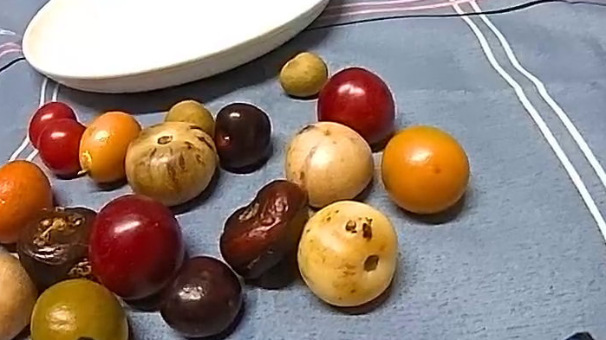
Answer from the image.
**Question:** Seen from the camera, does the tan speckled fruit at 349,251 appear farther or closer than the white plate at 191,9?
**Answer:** closer

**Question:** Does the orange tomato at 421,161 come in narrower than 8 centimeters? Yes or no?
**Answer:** yes

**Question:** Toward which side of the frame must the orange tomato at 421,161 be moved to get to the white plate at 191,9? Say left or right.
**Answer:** left

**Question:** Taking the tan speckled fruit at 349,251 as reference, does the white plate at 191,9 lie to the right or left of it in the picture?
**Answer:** left

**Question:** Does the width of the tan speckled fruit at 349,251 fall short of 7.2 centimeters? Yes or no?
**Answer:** yes

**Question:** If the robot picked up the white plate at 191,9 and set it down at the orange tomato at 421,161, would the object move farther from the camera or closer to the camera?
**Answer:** closer

